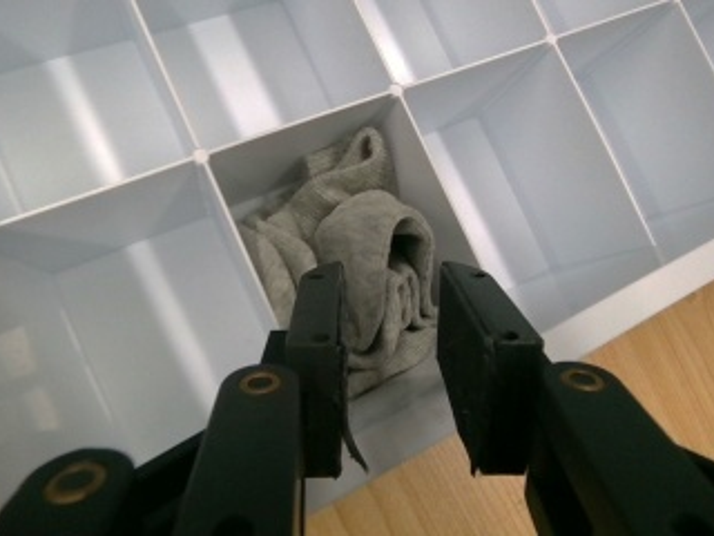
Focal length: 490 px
Tell me if the bunched grey cloth near 362,273 is beyond 30 cm from the camera. No.
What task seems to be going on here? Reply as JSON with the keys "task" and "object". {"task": "placing an item into or picking it out of an organizer compartment", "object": "grey knitted fabric item"}
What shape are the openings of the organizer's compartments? Rectangular
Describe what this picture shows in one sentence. A black two-fingered gripper is held over a white divided organizer on a wood-look surface, with a bunched grey knitted fabric item in one compartment and the other visible compartments empty.
